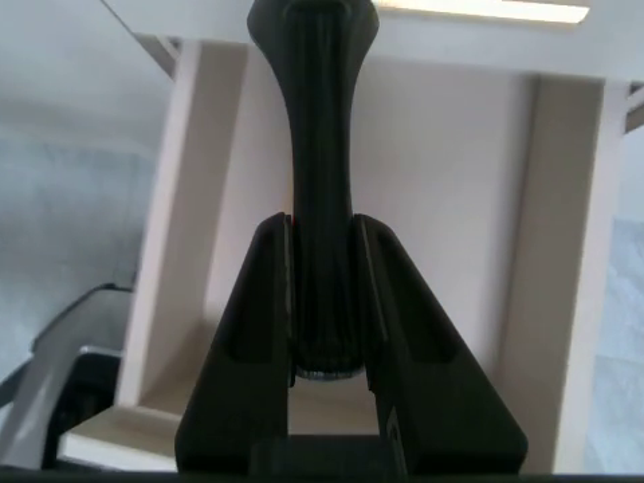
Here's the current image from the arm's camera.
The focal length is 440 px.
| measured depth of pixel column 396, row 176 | 48.7cm. |
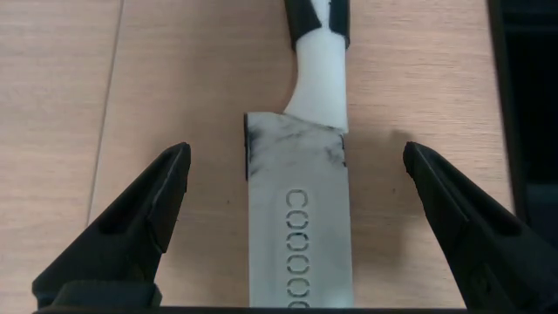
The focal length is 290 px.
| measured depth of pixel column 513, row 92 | 12.8cm. |
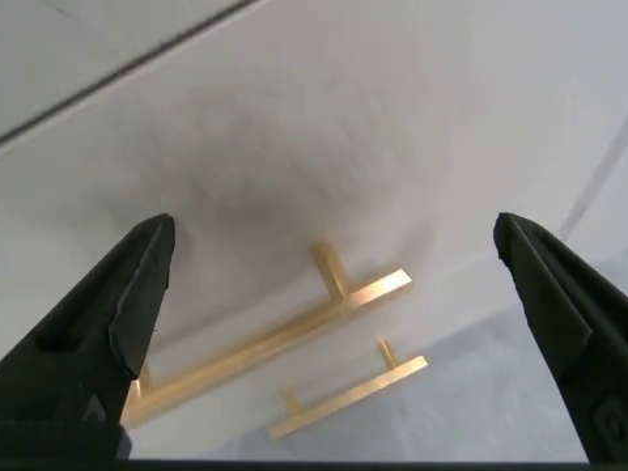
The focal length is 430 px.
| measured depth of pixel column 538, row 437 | 49.9cm. |
